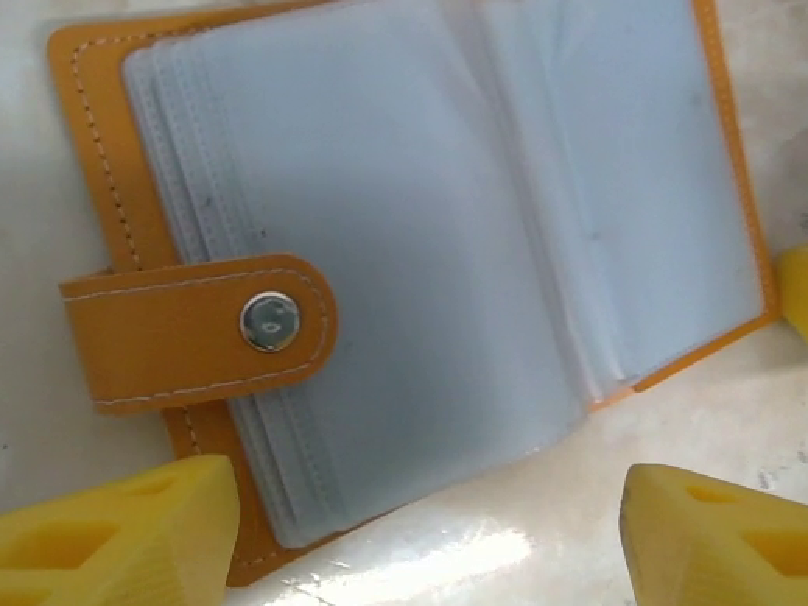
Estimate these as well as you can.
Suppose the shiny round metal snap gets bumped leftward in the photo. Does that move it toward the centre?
no
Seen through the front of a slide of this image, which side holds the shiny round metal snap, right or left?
left
